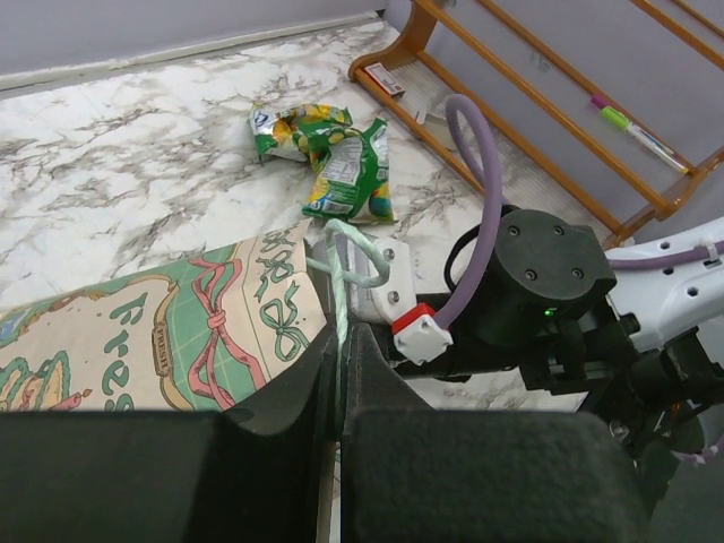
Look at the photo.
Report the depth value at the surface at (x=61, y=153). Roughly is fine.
roughly 49cm
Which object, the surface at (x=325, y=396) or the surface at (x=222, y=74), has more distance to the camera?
the surface at (x=222, y=74)
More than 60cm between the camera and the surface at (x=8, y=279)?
no
